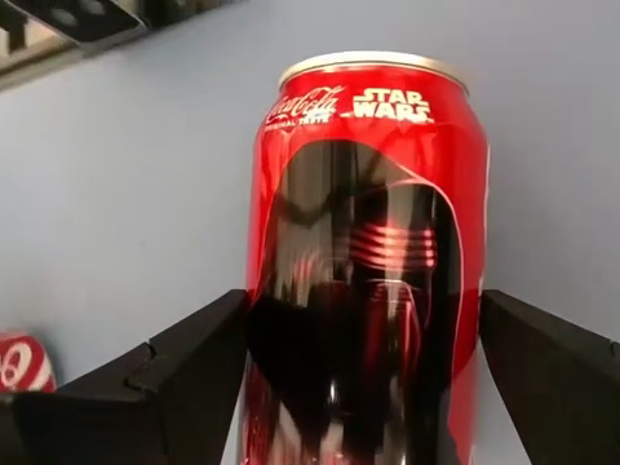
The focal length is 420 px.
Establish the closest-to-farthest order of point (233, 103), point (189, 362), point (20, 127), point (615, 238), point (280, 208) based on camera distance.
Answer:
1. point (189, 362)
2. point (280, 208)
3. point (615, 238)
4. point (233, 103)
5. point (20, 127)

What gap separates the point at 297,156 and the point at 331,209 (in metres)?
0.014

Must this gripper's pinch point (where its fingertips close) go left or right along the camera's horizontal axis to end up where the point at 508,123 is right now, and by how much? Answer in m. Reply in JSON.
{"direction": "right", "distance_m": 0.058}

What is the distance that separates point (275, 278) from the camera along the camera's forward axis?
0.091 metres

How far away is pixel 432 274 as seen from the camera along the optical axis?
0.086m

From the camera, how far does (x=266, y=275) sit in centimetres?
9.3

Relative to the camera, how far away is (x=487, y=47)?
154 millimetres

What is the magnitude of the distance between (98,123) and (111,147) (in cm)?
1.6

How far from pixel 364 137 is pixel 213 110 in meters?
0.137

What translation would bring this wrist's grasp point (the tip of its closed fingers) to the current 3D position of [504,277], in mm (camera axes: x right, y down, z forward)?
(57, -4, 41)

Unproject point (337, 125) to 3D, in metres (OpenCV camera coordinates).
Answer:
(0.006, -0.022, 0.087)

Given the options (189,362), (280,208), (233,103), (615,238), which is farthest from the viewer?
(233,103)

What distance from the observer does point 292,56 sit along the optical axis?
0.188m

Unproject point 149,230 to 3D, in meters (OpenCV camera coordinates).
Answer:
(-0.083, -0.001, 0.219)

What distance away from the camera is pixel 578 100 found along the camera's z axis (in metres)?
0.141

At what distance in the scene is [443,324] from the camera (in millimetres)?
87

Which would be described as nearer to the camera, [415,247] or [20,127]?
[415,247]

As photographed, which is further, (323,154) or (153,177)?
(153,177)

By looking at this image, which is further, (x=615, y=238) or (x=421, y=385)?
(x=615, y=238)

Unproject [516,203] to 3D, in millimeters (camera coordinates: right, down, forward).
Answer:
(75, -11, 149)

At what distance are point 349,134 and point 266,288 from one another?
0.124 feet

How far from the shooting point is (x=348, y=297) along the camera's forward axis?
0.084 metres

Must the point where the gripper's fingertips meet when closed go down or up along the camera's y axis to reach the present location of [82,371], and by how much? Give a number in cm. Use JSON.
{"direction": "down", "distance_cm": 5.8}

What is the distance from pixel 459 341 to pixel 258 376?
0.147ft

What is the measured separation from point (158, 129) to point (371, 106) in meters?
0.160

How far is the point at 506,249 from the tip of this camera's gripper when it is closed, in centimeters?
7.2

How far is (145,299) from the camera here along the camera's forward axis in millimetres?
220
